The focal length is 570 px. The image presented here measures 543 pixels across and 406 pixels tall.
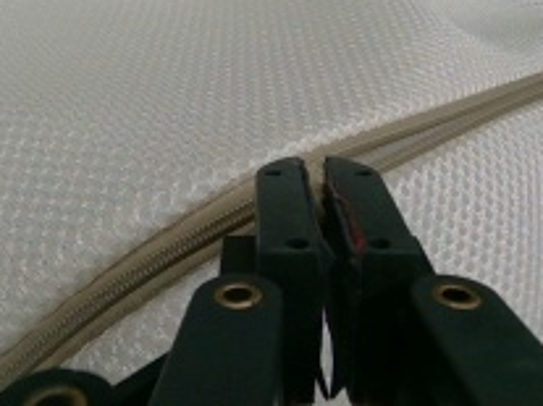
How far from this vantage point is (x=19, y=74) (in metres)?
0.18

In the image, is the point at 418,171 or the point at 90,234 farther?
the point at 418,171

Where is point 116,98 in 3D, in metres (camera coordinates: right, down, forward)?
(-0.048, -0.033, 0.175)

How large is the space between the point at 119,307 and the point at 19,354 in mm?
21

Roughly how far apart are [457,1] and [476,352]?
0.30m

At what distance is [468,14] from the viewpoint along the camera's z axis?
31.9 cm

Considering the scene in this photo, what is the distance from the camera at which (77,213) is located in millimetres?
129

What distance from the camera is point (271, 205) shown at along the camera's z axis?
9.2cm

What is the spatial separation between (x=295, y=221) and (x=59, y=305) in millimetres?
55

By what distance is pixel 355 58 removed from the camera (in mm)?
191

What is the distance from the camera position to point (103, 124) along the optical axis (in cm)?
16.4

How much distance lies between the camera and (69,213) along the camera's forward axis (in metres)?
0.13

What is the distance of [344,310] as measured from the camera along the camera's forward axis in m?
0.08

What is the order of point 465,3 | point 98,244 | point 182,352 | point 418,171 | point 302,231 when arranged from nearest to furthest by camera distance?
point 182,352, point 302,231, point 98,244, point 418,171, point 465,3

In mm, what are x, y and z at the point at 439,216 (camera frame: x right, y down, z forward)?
(47, 4, 162)

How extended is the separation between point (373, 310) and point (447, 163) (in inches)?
4.06
